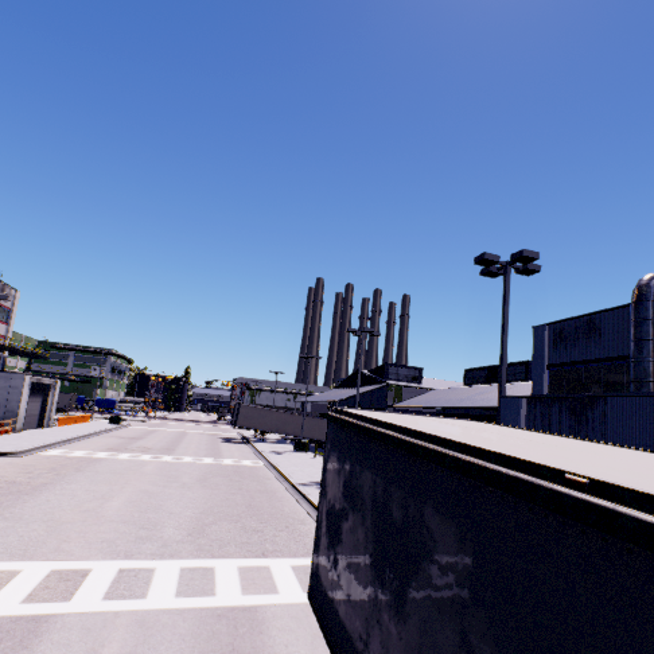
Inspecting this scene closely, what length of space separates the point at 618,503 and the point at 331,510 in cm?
444

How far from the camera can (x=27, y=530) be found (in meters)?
12.8

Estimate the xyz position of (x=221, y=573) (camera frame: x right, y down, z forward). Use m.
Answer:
(-2.60, 6.19, 10.46)

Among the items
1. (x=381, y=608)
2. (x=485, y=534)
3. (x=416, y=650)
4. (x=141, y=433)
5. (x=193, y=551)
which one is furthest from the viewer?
(x=141, y=433)

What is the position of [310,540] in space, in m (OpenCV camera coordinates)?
(-0.52, 7.11, 13.78)

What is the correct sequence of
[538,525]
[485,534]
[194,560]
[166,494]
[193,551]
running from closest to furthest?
[538,525]
[485,534]
[194,560]
[193,551]
[166,494]

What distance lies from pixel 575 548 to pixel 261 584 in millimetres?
9910

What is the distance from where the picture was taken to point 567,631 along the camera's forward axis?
6.16ft

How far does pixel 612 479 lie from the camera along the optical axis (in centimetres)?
205

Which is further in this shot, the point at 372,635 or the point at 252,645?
the point at 252,645

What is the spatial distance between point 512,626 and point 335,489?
3.60m

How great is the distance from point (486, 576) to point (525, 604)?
352 mm

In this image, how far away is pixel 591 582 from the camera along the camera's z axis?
5.93 feet

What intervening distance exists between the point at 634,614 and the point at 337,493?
4.27 meters

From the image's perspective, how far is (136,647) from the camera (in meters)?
7.05

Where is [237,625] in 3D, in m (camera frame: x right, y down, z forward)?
(-1.70, 5.77, 7.99)

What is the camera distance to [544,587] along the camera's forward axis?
206cm

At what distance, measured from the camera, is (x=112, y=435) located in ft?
149

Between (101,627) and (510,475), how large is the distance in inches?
339

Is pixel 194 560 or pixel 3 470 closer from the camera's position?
pixel 194 560

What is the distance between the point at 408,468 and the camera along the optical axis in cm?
372

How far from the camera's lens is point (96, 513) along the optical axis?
15.2 meters

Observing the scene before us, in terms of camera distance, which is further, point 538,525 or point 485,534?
point 485,534
